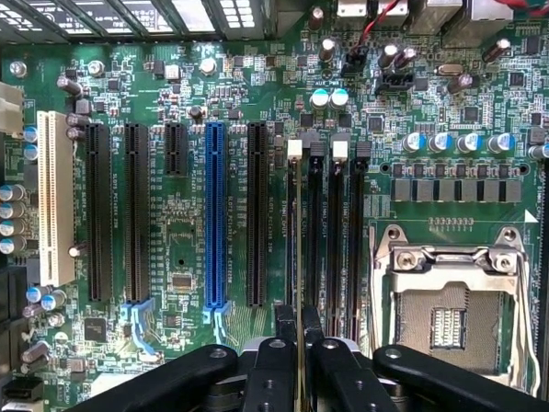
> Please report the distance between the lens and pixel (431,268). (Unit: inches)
6.8in
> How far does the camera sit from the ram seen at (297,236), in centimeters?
17.8cm
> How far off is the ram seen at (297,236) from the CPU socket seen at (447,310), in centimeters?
8.2cm
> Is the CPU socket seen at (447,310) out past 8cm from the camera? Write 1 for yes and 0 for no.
1
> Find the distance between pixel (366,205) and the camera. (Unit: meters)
0.181m
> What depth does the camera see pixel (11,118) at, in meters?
0.177m
